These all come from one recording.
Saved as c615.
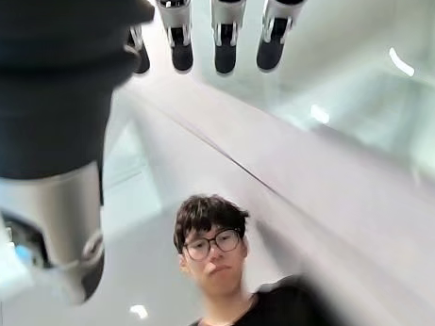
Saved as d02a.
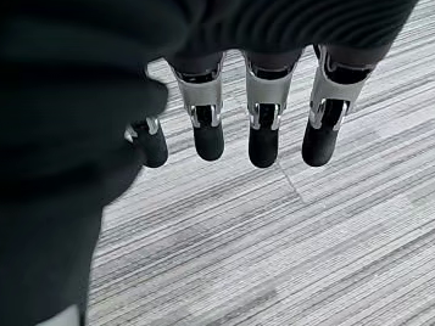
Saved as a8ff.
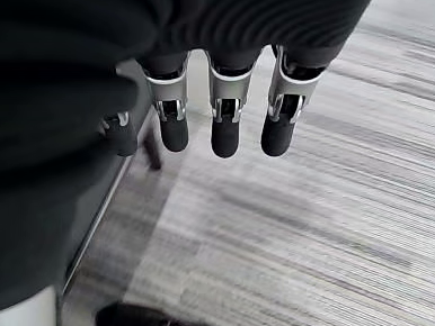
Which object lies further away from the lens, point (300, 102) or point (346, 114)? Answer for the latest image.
point (346, 114)

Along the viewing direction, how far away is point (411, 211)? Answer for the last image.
23 inches

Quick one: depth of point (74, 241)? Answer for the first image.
4 inches

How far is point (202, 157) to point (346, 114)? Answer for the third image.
11 inches

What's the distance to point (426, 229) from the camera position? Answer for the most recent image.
23 inches

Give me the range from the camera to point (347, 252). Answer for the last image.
22 inches

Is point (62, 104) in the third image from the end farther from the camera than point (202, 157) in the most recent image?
no

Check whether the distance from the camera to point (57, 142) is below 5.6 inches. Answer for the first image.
yes

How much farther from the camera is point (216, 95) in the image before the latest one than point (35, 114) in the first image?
4 inches

